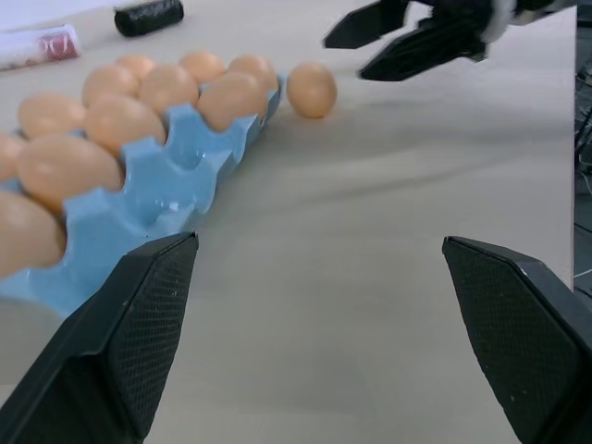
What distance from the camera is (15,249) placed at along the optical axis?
5.53 inches

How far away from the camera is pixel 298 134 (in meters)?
0.281

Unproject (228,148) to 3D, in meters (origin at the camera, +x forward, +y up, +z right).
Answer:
(0.218, 0.045, -0.040)

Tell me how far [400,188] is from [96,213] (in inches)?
6.39

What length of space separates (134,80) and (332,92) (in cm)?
14.4

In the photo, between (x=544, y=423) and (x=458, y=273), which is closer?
(x=544, y=423)

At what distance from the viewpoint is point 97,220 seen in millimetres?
156

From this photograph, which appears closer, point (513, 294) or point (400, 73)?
point (513, 294)

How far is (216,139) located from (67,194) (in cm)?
9.0

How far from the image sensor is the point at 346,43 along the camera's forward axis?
0.293m

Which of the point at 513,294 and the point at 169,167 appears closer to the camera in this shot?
the point at 513,294

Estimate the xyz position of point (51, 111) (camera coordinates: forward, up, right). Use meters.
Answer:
(0.219, 0.068, -0.148)

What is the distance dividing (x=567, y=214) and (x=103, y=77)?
0.964ft

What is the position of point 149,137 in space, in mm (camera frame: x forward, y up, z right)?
(201, 48, -81)

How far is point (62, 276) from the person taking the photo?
0.466 feet

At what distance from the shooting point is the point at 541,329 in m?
0.063

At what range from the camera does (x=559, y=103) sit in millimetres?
294

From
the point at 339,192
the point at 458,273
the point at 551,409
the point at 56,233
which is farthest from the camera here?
the point at 339,192

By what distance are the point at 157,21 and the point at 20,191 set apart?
47.5 centimetres

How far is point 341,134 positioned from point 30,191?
0.652ft

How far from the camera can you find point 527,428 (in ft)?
0.217

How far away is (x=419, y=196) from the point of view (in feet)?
0.700

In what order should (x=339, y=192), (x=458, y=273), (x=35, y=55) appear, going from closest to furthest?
(x=458, y=273)
(x=339, y=192)
(x=35, y=55)
